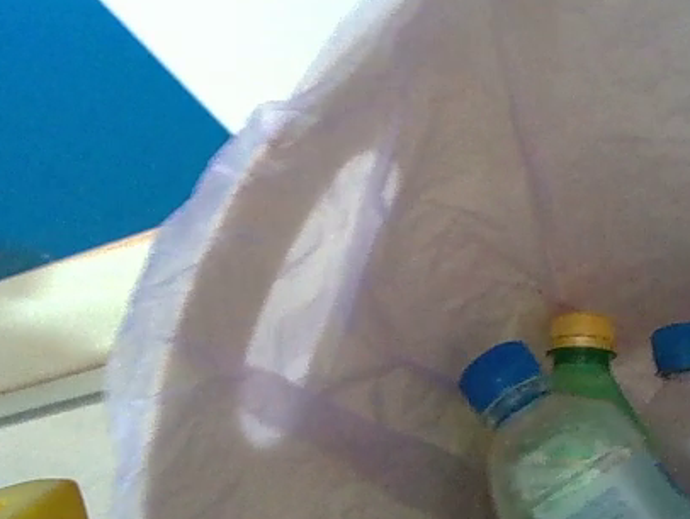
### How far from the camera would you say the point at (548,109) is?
About 20.5cm.

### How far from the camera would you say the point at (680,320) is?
About 32.8cm.

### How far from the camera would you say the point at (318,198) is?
About 17.2cm.

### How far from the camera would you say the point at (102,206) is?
About 38.6cm.

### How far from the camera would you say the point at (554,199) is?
About 23.9cm.

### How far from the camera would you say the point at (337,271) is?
About 18.4cm.

